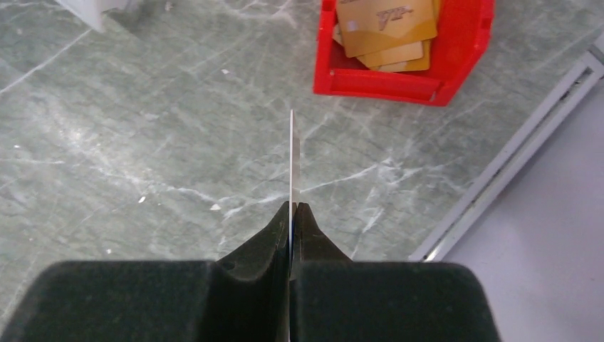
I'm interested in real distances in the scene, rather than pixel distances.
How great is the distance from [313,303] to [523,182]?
0.38 m

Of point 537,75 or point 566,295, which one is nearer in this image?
point 566,295

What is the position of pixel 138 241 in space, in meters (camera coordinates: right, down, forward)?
(-0.176, 0.074, 0.319)

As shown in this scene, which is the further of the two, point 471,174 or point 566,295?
point 471,174

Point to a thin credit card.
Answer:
[292,157]

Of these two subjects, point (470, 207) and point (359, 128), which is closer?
point (359, 128)

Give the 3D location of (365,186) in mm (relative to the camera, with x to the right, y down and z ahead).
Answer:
(59, 17, 315)

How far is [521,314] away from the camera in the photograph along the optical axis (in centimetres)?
24.8

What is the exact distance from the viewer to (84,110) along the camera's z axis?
297 mm

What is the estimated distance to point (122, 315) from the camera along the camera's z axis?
3.0 centimetres

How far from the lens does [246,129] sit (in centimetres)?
30.3

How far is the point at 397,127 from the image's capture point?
0.30 meters

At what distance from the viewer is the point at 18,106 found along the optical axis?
29.5 cm

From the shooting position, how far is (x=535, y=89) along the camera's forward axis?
0.30m

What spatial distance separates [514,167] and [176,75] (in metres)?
0.36

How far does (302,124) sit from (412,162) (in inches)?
4.60

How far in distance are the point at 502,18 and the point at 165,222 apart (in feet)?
1.27

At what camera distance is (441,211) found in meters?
0.32

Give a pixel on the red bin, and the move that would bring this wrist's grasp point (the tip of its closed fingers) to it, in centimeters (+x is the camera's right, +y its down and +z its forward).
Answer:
(399, 82), offset (8.2, -9.1, 10.7)
